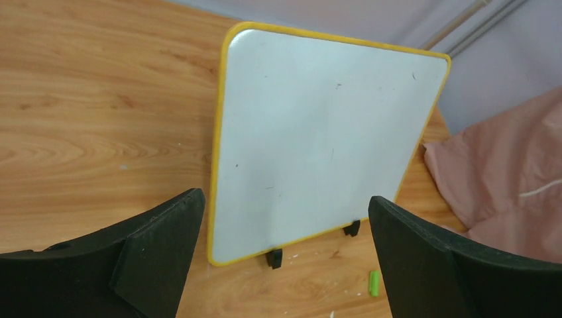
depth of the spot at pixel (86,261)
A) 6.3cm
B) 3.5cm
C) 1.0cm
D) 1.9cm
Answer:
A
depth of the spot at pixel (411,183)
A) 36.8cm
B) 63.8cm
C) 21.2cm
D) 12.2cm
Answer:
B
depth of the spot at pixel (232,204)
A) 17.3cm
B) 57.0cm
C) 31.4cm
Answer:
C
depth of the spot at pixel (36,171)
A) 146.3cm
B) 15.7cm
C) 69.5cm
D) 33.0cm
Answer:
D
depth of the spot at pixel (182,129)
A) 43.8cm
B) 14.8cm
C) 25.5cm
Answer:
A
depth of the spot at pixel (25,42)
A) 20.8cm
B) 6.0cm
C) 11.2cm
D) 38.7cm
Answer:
D
